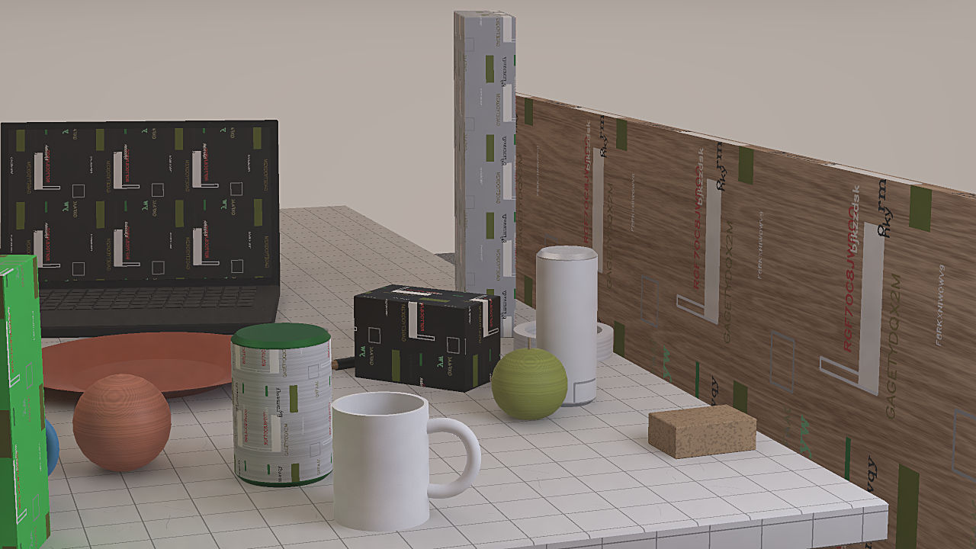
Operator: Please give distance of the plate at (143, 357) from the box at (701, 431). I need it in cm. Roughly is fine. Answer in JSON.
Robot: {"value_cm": 59}
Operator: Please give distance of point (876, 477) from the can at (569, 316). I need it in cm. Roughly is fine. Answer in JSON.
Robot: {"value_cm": 44}
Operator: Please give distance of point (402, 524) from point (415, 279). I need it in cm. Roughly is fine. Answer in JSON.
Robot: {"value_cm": 93}
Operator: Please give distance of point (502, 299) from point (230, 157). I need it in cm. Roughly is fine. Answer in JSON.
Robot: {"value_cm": 42}
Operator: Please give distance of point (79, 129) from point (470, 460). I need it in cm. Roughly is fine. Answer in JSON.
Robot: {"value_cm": 97}
